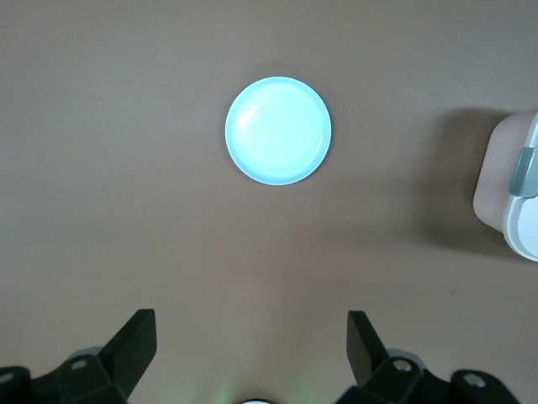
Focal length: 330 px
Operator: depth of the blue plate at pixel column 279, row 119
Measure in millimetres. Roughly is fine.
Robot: 572
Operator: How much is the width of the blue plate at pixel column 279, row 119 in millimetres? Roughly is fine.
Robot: 184
